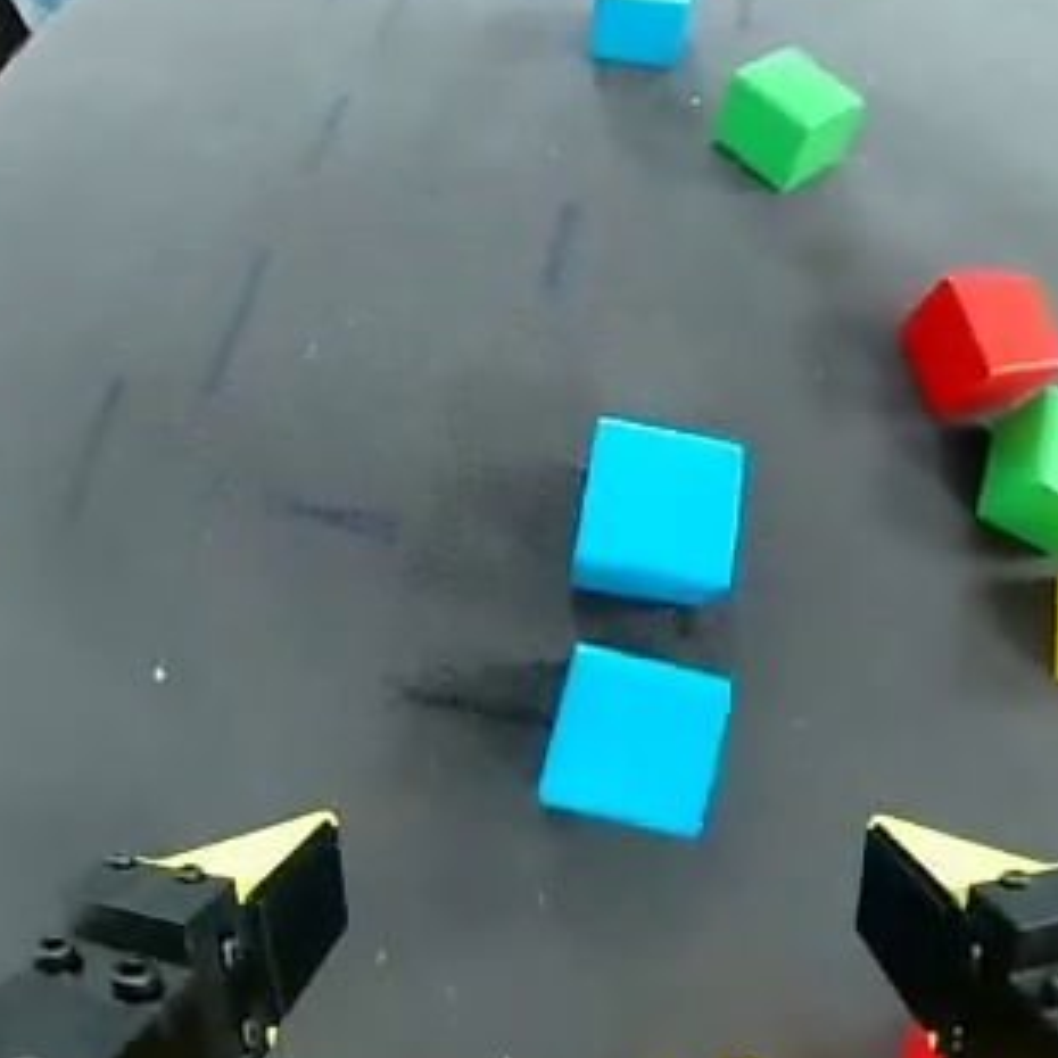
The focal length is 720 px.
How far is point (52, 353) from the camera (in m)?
0.165
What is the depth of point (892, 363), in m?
0.186
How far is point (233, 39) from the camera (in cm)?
19.9
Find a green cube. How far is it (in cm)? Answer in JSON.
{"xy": [790, 121], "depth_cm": 17.0}
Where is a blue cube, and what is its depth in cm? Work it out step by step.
Pixel: (639, 735)
Opposite edges: (557, 722), (720, 761)
Size in pixels = √((720 − 557)² + (761 − 722)²) = 168 px
Actual size ≈ 3.1 cm
Depth = focal length × actual size / size in pixels = 720 × 3.1 / 168 = 13.3 cm
